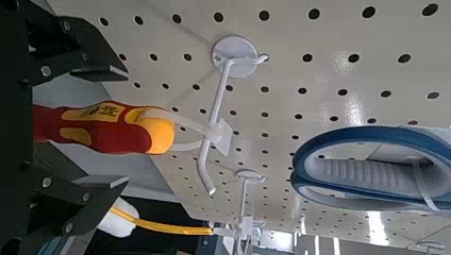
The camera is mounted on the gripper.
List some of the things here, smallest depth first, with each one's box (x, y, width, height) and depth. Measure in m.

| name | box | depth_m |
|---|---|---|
| white metal hook | [407, 157, 33, 54] | 0.093 |
| white metal hook | [197, 54, 72, 140] | 0.106 |
| white metal hook | [214, 169, 52, 86] | 0.258 |
| yellow handled tool | [110, 207, 103, 29] | 0.265 |

